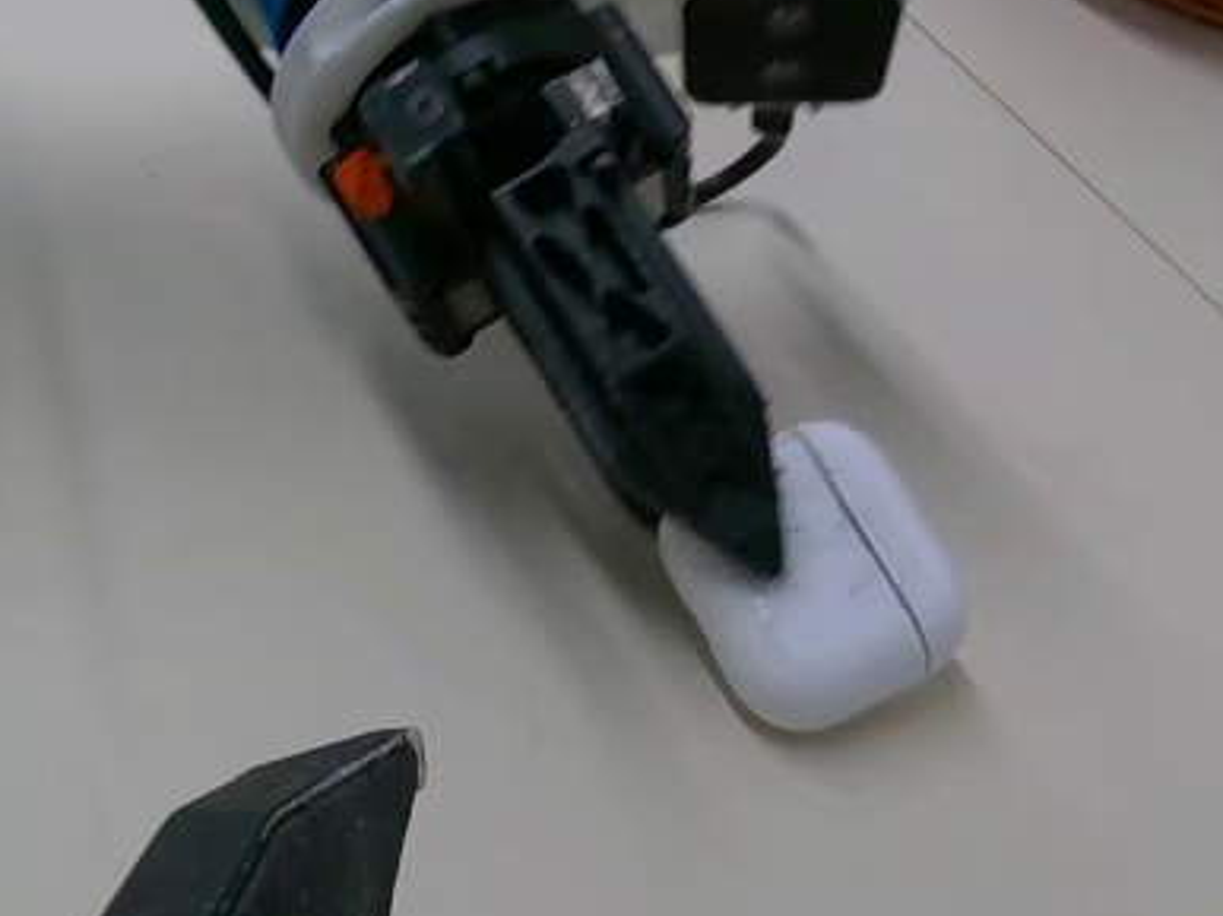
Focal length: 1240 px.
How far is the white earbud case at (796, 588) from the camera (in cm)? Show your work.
True size ~ 4.7 cm
Edges: (705, 640), (923, 518)
Size in pixels = sqrt((923 - 705)**2 + (640 - 518)**2) = 250 px
Distance = focal length * true size / size in pixels = 1240 * 4.7 / 250 = 23.3 cm
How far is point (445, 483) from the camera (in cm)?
23.8
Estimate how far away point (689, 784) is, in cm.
20.3
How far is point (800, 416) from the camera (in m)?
0.280
